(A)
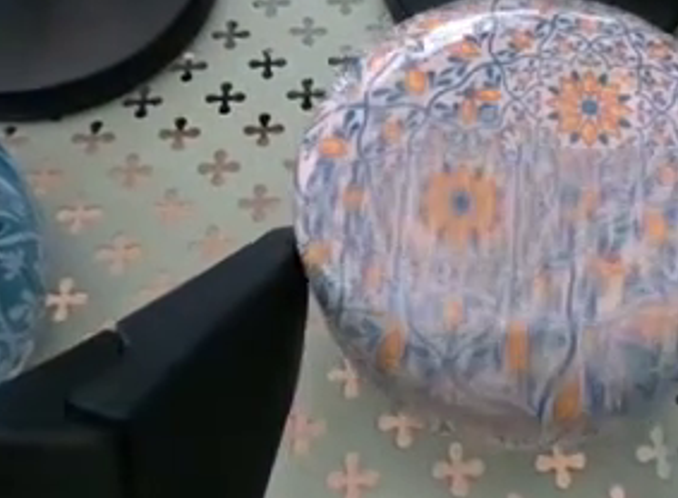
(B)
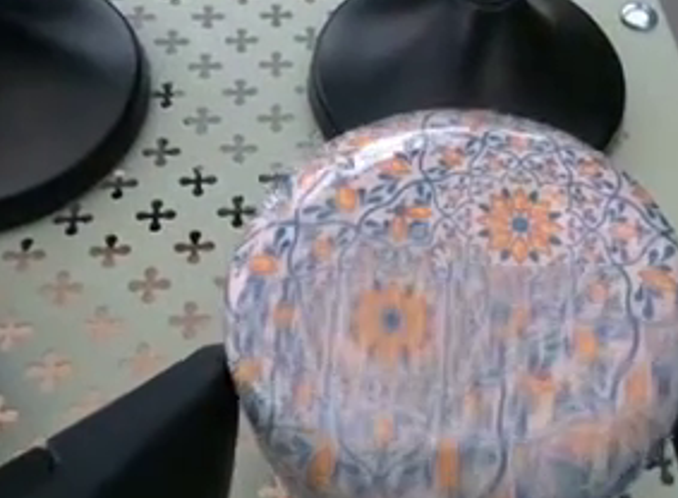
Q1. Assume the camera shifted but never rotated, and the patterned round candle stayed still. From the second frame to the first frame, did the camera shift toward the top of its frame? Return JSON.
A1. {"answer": "no"}

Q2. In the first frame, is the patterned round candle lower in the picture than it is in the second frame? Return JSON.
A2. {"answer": "no"}

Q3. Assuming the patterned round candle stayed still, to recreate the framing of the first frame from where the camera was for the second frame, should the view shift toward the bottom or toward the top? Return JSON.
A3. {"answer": "toward the bottom"}

